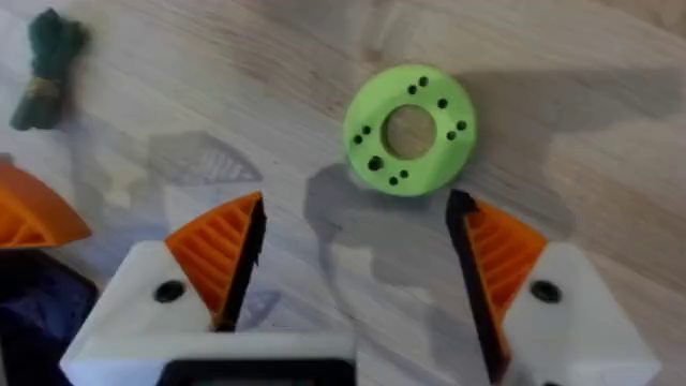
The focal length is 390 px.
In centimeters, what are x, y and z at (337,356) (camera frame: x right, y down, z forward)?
(-0.3, 4.9, 11.3)

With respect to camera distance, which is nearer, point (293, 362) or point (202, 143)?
point (293, 362)

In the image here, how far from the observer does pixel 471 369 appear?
305mm

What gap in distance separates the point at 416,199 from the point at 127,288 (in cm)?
19.6

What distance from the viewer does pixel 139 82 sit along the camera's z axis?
1.054 feet

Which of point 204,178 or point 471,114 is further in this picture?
point 204,178

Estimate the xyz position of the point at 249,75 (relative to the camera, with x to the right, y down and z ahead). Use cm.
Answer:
(-7.5, -8.5, 29.9)

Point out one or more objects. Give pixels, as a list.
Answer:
- bright green ring (408, 131)

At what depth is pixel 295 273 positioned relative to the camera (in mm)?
322

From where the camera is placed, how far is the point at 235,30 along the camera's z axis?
29.5 centimetres

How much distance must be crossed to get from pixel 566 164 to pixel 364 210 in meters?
0.14

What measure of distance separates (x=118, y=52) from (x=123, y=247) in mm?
170

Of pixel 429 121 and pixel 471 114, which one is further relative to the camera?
pixel 429 121

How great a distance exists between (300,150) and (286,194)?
1.47 inches

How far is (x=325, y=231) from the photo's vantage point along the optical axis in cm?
30.9

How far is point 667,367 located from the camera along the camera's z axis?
0.27 meters

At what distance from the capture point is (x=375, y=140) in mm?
269

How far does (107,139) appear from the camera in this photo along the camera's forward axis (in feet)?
1.11
